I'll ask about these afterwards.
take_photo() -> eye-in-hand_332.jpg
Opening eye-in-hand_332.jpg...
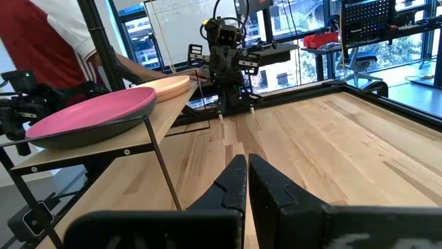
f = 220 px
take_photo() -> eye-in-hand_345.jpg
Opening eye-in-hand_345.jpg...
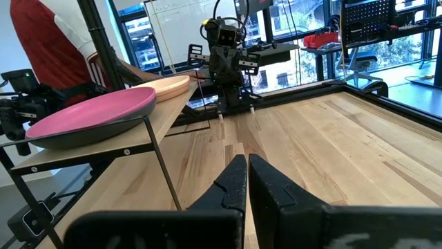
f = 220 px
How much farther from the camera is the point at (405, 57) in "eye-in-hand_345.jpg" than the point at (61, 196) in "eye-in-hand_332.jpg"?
118.2 in

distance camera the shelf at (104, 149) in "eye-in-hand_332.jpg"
about 11.0 in

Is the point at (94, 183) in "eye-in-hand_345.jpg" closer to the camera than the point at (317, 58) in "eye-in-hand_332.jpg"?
yes

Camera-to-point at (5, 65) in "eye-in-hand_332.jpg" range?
about 83.0 in

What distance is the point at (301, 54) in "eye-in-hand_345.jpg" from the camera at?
about 122.2 in

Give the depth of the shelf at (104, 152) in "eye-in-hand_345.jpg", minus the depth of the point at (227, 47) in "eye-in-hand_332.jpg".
-11.1 in

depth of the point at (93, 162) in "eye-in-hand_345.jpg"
about 11.1 in

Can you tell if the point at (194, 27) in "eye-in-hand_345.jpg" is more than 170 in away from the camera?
no

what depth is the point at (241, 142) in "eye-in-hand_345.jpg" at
about 21.9 in

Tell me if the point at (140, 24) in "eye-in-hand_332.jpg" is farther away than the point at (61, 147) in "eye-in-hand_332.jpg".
yes

